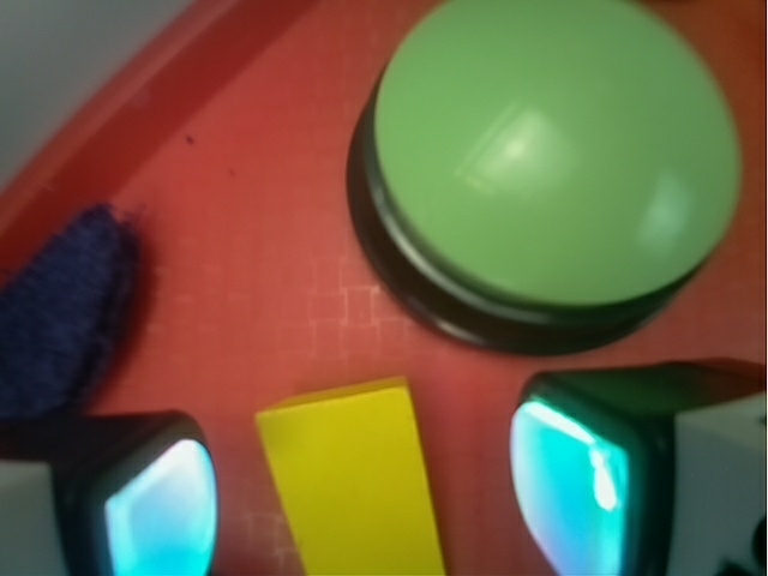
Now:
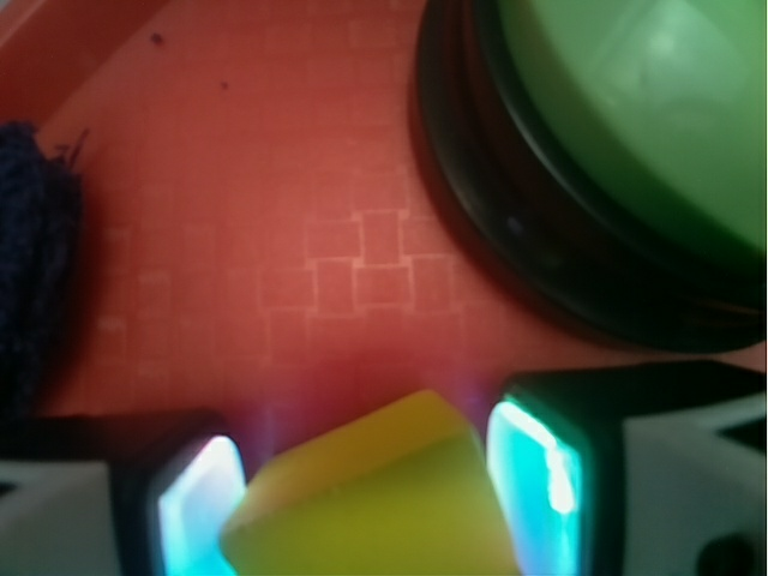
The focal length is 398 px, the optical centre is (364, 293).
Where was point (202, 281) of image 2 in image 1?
[214, 302]
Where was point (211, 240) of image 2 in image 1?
[221, 276]
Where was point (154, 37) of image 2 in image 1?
[186, 138]
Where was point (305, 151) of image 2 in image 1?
[282, 218]
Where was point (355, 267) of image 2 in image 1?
[310, 294]
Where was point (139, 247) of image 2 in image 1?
[176, 279]
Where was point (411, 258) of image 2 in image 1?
[346, 289]
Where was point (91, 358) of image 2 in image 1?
[143, 350]
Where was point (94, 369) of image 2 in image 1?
[144, 356]
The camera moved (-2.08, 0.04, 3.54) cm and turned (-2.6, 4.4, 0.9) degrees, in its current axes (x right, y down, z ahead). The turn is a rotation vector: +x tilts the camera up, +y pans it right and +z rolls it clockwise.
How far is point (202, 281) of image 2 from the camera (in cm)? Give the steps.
In image 1: (214, 302)
Lens distortion: small
Without the rotation = (214, 302) rotated by (2.6, -4.4, -0.9) degrees = (178, 287)
Parallax in x = 178 − 202 = -24 px
Pixels from centre = 178 − 364 = -186 px
Depth = (focal length × move right − pixels from centre × move ahead) / parallax = (398 × (-2.08) − (-186) × 3.54) / (-24) = (-827.84 − (-658.44)) / (-24) = -169.4 / (-24) = 7.1 cm
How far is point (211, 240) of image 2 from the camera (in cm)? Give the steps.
In image 1: (221, 276)
Lens distortion: small
Without the rotation = (221, 276) rotated by (2.6, -4.4, -0.9) degrees = (185, 260)
Parallax in x = 185 − 211 = -26 px
Pixels from centre = 185 − 364 = -179 px
Depth = (focal length × move right − pixels from centre × move ahead) / parallax = (398 × (-2.08) − (-179) × 3.54) / (-26) = (-827.84 − (-633.66)) / (-26) = -194.18 / (-26) = 7.5 cm
